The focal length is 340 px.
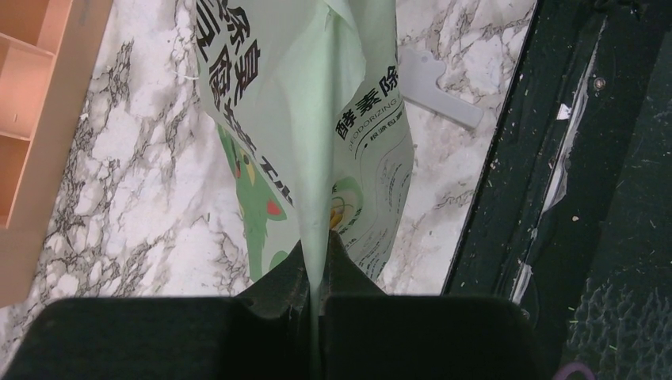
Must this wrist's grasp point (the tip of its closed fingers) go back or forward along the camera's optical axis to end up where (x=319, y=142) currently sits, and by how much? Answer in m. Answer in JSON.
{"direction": "back", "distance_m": 0.051}

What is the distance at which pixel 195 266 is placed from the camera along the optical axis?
13.49 inches

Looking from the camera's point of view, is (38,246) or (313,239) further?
(38,246)

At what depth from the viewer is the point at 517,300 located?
33.5 cm

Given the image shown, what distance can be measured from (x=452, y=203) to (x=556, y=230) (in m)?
0.105

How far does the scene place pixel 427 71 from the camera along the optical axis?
0.339m

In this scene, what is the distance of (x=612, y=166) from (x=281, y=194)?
34.5cm

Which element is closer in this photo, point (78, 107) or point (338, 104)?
point (338, 104)

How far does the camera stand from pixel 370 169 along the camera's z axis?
0.558 feet

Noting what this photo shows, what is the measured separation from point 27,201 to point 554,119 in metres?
0.512

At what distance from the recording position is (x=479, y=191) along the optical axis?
340mm

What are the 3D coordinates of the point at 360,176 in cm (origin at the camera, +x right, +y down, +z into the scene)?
(1.0, -0.8, 16.1)

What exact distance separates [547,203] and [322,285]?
0.326 metres

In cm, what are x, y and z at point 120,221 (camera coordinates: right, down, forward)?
(-22.2, 2.8, 34.4)

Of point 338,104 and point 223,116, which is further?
point 223,116

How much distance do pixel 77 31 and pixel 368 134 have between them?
0.328 metres

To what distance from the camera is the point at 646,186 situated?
334 mm

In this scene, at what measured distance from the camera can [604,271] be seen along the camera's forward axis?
0.334 m

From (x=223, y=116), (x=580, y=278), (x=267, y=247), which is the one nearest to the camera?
(x=223, y=116)

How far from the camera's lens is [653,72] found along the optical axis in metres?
0.335

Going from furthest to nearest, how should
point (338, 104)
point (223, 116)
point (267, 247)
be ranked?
1. point (267, 247)
2. point (223, 116)
3. point (338, 104)

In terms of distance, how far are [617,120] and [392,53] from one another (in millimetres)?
321

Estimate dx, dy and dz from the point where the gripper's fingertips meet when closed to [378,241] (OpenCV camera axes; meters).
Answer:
(0.031, 0.010, 0.061)

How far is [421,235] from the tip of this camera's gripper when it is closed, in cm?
21.1

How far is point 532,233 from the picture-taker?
0.337 m

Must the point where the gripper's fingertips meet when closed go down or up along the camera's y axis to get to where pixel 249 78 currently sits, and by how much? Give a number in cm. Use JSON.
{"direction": "up", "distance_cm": 6.3}

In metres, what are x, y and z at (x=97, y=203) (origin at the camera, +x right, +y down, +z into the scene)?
(-0.246, 0.009, 0.345)
